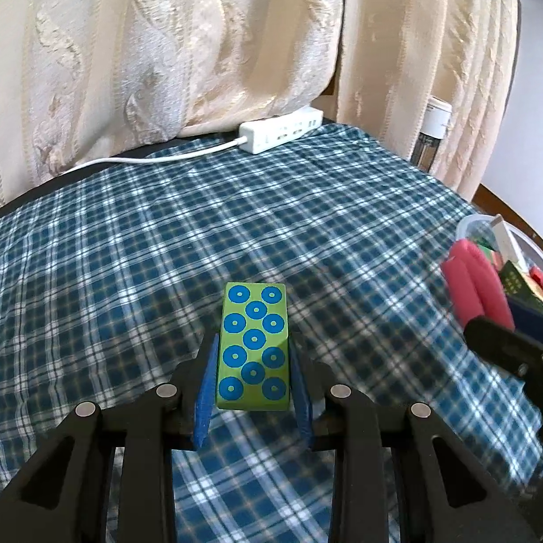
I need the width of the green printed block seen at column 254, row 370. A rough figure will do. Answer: about 3cm
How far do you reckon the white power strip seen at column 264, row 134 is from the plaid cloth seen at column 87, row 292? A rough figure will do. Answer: about 31cm
